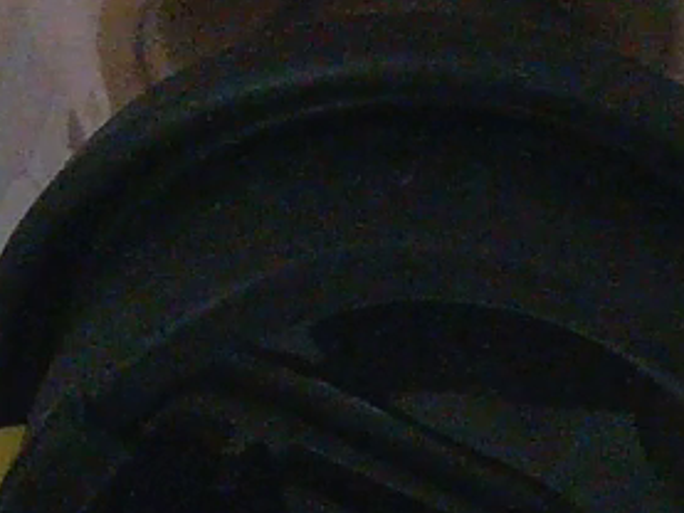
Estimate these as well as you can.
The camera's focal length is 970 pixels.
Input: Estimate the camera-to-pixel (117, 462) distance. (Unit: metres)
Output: 0.075 meters, roughly.
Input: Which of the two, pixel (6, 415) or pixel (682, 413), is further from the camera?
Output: Pixel (6, 415), by depth.
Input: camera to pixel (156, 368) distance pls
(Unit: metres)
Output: 0.071 meters, roughly.
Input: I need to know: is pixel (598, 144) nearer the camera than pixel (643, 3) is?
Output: yes
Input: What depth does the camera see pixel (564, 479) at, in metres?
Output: About 0.074 meters.
